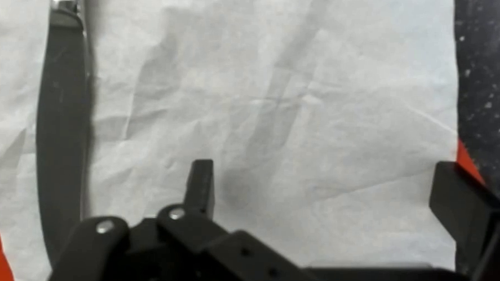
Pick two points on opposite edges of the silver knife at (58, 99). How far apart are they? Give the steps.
Real size ≈ 2.2 cm
Edge pixels: (38, 98), (90, 102)
Size in the image = √((90 - 38)² + (102 - 98)²) = 52 px
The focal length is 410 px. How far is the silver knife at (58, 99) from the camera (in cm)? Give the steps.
Distance = focal length × real size / size in the image = 410 × 2.2 / 52 = 17.3 cm
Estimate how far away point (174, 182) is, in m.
0.173
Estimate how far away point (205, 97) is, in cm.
16.3
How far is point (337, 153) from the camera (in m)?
0.165
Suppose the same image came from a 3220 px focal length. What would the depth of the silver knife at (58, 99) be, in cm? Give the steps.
Distance = focal length × real size / size in the image = 3220 × 2.2 / 52 = 136.2 cm
